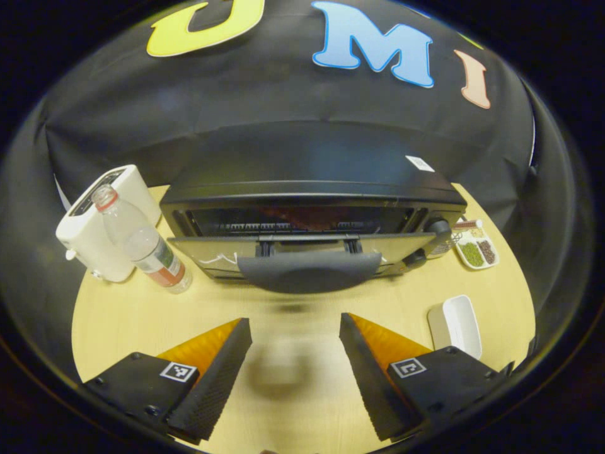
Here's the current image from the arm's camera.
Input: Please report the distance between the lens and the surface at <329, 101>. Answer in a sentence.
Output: I'd estimate 0.429 m.
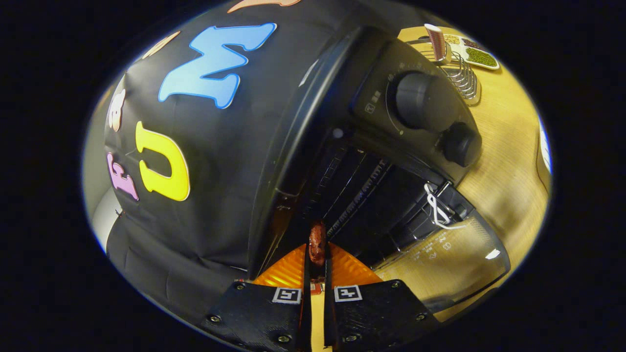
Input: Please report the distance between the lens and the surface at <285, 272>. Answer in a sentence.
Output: I'd estimate 0.084 m.
